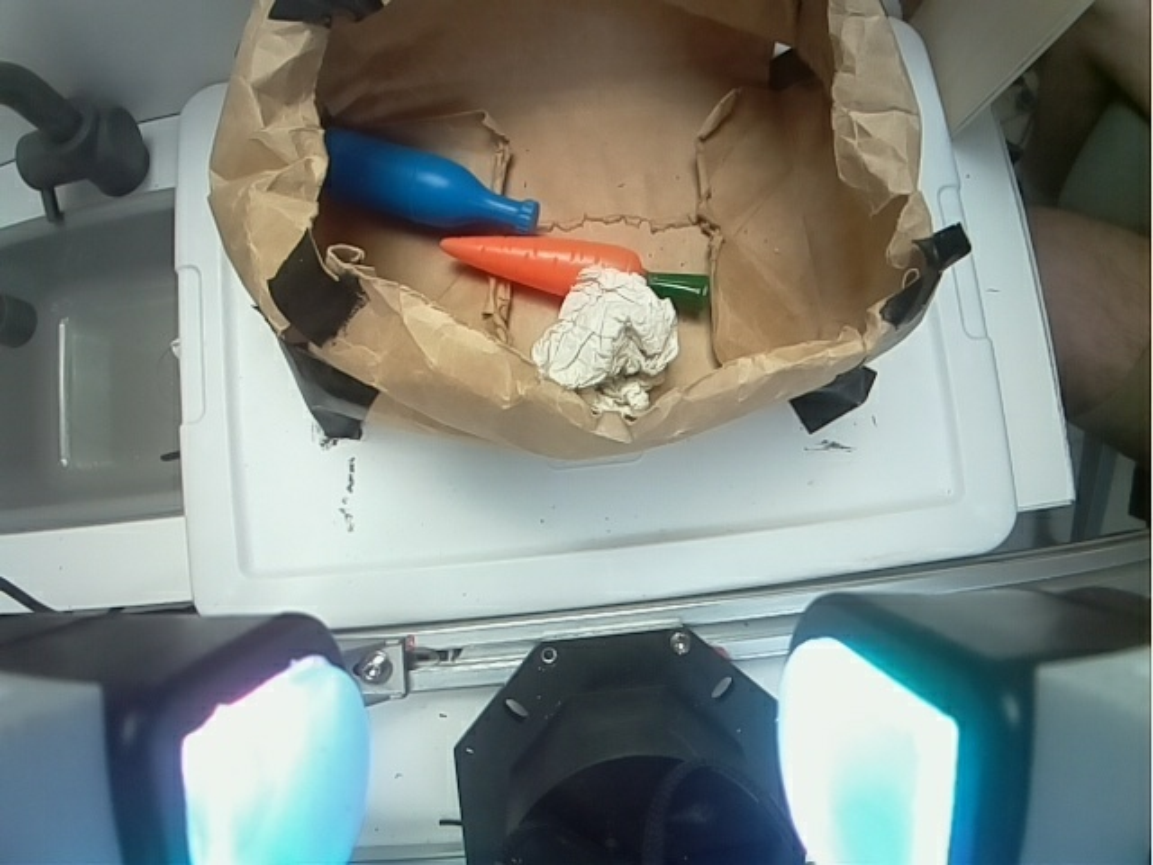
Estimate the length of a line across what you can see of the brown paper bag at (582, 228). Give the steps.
Physical size ≈ 23.7 cm
Opposite edges: (220, 228), (928, 228)
Size in the image = 928 - 220 = 708 px
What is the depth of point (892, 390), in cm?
29.1
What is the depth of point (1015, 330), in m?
0.291
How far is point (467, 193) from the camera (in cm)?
27.7
